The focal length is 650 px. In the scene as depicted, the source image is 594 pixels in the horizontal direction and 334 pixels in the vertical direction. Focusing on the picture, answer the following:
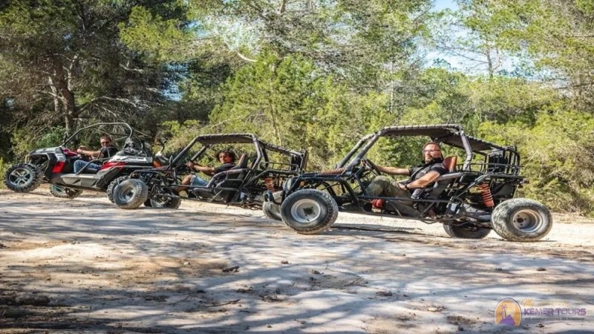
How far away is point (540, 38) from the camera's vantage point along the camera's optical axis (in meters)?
16.0

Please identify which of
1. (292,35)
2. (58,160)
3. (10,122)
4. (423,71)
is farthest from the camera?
(423,71)

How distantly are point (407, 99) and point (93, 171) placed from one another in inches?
838

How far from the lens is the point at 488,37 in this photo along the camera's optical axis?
61.4 feet

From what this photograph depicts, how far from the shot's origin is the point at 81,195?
1589cm

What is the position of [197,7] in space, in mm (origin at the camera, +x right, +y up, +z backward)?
(-3075, 4964, -20188)

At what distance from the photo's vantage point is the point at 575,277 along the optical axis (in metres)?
6.11

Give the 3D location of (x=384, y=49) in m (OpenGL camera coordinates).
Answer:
(2.74, 3.67, -20.30)

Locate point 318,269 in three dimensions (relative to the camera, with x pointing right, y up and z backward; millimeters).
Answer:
(216, -1005, -6406)

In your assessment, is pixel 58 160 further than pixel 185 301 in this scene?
Yes

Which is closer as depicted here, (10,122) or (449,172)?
(449,172)

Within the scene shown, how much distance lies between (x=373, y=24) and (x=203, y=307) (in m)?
16.3

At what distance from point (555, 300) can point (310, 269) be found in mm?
2234

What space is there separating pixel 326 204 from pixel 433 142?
194 centimetres

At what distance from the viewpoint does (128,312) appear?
4.75 metres

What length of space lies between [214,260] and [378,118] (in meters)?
11.8

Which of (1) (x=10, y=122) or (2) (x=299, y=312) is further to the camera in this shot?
(1) (x=10, y=122)

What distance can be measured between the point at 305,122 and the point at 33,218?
930 centimetres

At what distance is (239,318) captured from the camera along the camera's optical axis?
4738mm

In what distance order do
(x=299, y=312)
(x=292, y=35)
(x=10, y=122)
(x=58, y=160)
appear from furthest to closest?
(x=10, y=122) → (x=292, y=35) → (x=58, y=160) → (x=299, y=312)

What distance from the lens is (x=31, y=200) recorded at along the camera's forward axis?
1300cm

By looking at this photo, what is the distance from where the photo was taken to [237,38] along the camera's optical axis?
2028 cm

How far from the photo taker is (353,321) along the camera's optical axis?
466 centimetres
